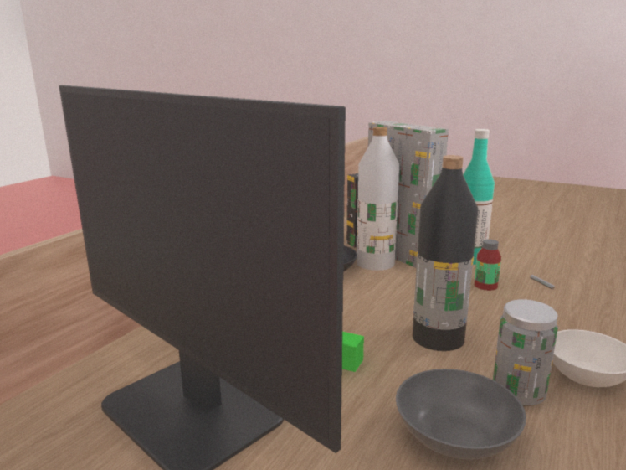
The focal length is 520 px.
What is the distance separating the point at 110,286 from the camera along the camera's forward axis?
790 millimetres

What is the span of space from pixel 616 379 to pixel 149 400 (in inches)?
25.44

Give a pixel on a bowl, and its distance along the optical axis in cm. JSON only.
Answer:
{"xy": [460, 413], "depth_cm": 69.7}

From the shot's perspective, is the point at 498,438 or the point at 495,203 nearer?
the point at 498,438

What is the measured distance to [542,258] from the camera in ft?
4.060

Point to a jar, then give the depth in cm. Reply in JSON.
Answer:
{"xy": [525, 349], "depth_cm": 68.6}

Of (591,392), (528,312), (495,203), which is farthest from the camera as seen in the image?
(495,203)

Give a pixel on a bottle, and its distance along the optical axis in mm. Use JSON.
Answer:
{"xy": [488, 265], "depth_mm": 1055}

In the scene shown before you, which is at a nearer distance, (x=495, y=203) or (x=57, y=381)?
(x=57, y=381)

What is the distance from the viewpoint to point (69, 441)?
25.89 inches

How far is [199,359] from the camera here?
2.132 ft

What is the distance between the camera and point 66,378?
78.7cm

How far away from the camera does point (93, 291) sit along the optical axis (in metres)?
0.845

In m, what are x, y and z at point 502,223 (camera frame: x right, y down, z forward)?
(0.542, -0.033, 1.496)

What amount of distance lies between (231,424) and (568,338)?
53.9 centimetres

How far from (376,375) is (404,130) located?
566 millimetres

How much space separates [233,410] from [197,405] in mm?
51

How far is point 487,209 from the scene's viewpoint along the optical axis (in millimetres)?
1167

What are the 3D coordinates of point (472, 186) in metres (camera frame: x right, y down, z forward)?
(0.350, -0.107, 1.150)

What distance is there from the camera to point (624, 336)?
35.22 inches
